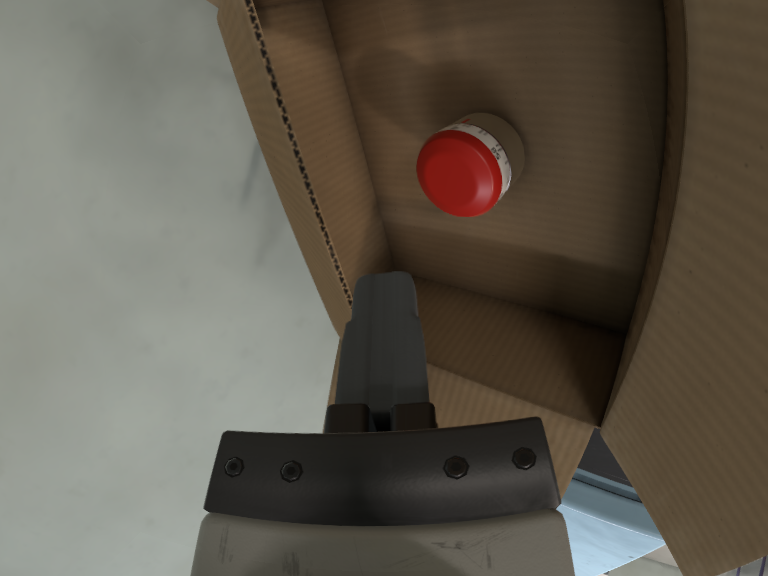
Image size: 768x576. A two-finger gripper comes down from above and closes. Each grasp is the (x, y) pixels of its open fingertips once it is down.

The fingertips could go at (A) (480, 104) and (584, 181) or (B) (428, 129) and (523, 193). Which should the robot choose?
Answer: B

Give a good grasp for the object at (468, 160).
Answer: [[433, 117], [511, 208]]

